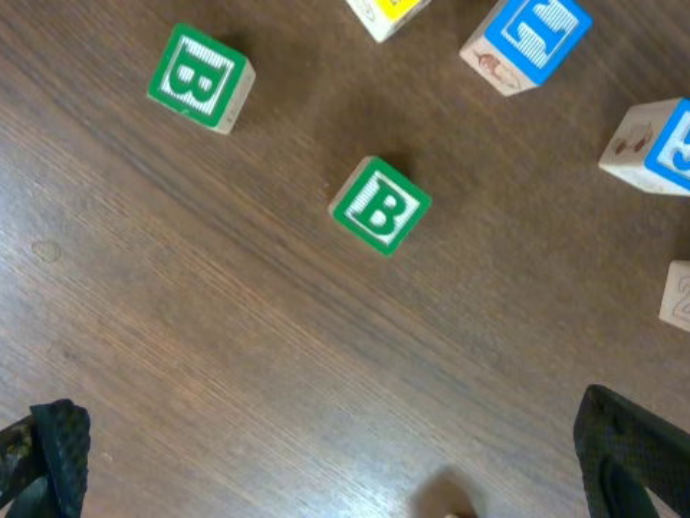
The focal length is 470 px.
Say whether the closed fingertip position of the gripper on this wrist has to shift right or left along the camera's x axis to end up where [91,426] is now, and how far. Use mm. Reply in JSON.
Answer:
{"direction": "left", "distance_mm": 42}

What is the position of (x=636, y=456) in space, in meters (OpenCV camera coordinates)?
(0.044, 0.030, 0.073)

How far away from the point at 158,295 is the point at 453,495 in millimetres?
187

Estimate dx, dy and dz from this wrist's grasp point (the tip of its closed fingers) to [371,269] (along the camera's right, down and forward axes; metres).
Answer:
(0.019, -0.029, 0.131)

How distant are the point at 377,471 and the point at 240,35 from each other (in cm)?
22.4

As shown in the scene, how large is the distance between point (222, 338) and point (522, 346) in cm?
15.0

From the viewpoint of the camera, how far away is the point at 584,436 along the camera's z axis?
87mm

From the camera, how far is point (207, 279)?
22.1 cm

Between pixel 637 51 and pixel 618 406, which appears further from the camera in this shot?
pixel 637 51

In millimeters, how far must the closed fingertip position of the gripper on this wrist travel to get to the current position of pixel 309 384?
144

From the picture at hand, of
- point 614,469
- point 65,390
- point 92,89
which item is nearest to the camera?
point 614,469

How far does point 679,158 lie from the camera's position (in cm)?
19.4

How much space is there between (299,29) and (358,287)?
12.0 centimetres

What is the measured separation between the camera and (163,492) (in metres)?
0.24

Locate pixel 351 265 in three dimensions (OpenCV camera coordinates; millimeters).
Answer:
(3, 3, 225)

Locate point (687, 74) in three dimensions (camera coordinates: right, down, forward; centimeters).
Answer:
(15.5, -8.4, 21.9)

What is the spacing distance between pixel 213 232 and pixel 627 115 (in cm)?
19.7

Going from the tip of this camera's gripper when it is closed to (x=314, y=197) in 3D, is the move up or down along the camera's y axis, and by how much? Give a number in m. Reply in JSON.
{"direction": "up", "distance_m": 0.062}

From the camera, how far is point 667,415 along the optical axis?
0.25 meters

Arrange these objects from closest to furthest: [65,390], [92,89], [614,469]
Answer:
[614,469]
[92,89]
[65,390]

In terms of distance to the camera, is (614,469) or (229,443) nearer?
(614,469)

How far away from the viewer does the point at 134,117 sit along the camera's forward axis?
0.672 feet

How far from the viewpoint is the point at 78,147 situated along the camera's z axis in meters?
0.20

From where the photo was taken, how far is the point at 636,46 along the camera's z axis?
0.21 meters

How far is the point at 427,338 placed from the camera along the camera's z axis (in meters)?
0.23

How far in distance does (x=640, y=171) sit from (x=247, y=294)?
0.18m

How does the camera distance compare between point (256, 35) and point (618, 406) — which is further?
point (256, 35)
